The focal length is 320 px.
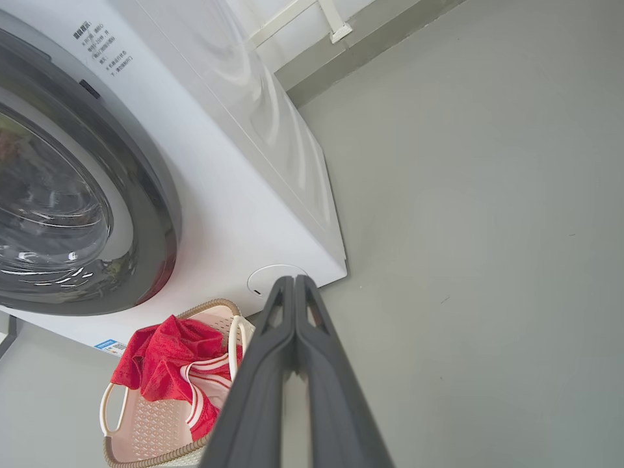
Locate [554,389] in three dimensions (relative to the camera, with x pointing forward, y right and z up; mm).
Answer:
(325, 238, -152)

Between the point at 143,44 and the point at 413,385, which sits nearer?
the point at 143,44

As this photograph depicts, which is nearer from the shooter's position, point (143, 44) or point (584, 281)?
point (143, 44)

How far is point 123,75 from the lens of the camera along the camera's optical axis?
10.77 inches

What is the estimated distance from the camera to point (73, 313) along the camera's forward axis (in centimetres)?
48.1

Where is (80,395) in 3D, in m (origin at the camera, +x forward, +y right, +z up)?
(0.766, -0.596, -0.420)

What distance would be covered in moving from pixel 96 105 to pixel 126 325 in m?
0.462

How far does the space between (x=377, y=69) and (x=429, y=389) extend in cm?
81.7

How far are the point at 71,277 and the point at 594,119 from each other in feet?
2.606

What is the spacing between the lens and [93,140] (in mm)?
272

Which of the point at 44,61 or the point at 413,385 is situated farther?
the point at 413,385

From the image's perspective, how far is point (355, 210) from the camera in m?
0.627

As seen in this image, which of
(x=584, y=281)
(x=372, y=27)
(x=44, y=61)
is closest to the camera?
(x=44, y=61)

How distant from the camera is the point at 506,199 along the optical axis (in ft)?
1.563

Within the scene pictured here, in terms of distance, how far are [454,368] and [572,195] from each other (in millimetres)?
268

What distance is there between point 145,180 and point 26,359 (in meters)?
1.238

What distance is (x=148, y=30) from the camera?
0.911 feet

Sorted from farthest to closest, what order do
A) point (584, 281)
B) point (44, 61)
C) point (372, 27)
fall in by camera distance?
point (372, 27) > point (584, 281) > point (44, 61)

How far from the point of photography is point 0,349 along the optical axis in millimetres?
1114

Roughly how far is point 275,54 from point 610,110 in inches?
32.98

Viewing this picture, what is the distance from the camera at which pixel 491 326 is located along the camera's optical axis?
15.35 inches

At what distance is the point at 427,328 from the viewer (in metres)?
0.429

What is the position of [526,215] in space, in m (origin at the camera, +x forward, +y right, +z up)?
(0.446, 0.286, 0.025)
